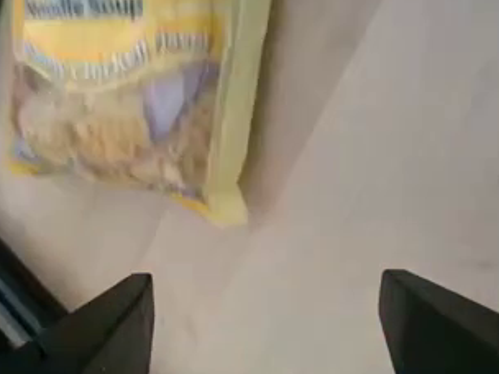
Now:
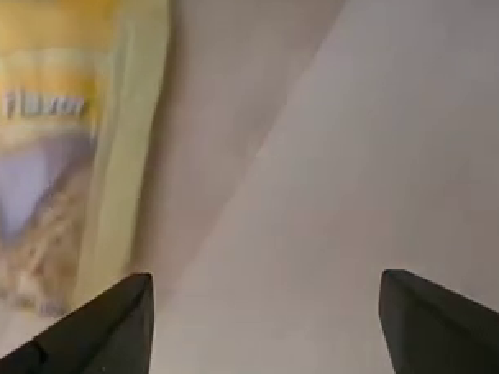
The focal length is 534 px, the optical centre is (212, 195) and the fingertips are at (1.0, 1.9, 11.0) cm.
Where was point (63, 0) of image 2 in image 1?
out of view
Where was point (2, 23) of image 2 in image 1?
out of view
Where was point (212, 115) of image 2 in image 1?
[309, 44]
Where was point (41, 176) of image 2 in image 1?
[181, 93]
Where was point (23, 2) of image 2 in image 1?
out of view
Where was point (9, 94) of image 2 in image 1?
[157, 36]
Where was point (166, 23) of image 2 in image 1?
out of view
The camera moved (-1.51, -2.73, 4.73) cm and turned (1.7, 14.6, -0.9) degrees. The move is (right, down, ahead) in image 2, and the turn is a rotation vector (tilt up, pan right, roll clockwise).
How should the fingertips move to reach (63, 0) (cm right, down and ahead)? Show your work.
Match in image 1: out of view, so can't triangulate
Depth ≈ 14.1 cm
Right of the camera = (x - centre x) × depth / focal length = (63 - 212) × 14.1 / 534 = -3.9 cm
Down from the camera = (y - centre y) × depth / focal length = (0 - 195) × 14.1 / 534 = -5.1 cm
From the fingertips = (right, down, depth) - fingertips = (-3.9, -5.1, 14.1) - (1.0, 1.9, 11.0) = (-4.9, -7.0, 3.1) cm
Between the fingers? no
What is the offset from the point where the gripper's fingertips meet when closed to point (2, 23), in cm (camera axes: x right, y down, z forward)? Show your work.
Match in image 1: out of view, so can't triangulate
Depth ≈ 13.8 cm
Right of the camera = (x - centre x) × depth / focal length = (2 - 212) × 13.8 / 534 = -5.4 cm
Down from the camera = (y - centre y) × depth / focal length = (23 - 195) × 13.8 / 534 = -4.4 cm
From the fingertips = (right, down, depth) - fingertips = (-5.4, -4.4, 13.8) - (1.0, 1.9, 11.0) = (-6.4, -6.3, 2.8) cm
Between the fingers? no
